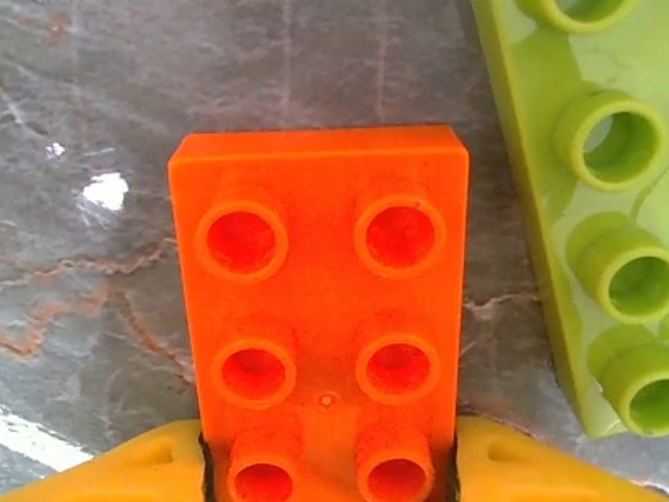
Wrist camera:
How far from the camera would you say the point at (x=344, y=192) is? About 6.9 cm
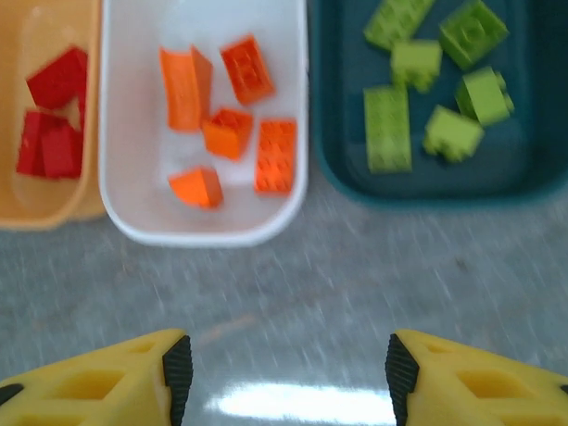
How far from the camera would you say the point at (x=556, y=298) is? About 25.7 cm
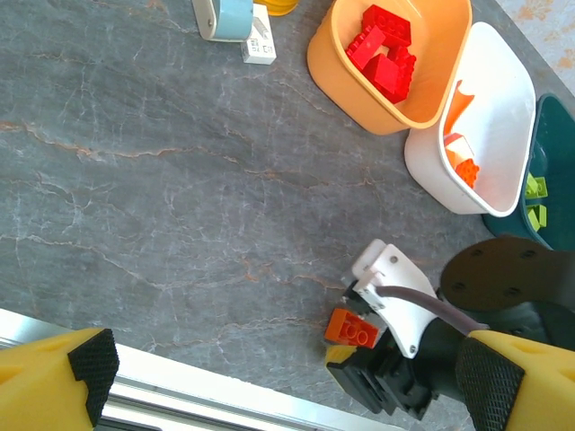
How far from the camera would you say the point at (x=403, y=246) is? About 42.7 cm
